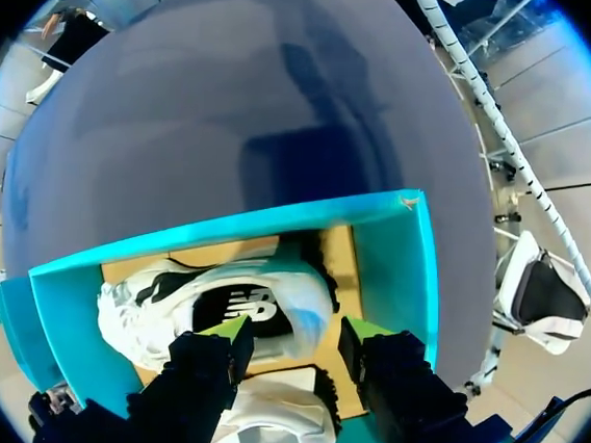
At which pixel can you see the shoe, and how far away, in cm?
(227, 302), 18.3 cm

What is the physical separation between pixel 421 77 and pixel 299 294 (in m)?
0.348

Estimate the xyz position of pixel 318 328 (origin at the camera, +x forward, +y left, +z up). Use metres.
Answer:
(0.111, -0.013, -0.058)

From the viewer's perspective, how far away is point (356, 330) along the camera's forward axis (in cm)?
9.2

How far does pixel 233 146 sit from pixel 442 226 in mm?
273

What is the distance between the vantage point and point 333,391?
0.209m

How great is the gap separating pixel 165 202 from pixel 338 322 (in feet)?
0.819

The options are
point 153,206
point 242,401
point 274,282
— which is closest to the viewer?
point 274,282

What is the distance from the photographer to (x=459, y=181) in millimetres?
235

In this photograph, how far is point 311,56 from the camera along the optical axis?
0.799ft

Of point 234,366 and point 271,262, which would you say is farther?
point 271,262

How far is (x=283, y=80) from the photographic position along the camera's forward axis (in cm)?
24.2

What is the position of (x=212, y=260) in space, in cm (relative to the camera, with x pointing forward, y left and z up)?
(23.1, 9.2, -4.3)

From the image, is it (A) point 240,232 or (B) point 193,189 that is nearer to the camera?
(A) point 240,232

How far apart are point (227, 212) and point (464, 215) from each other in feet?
0.994

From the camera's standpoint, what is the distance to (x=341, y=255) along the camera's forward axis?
22.8 cm

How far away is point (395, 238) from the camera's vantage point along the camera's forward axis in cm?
12.4

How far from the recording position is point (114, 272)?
0.752 ft
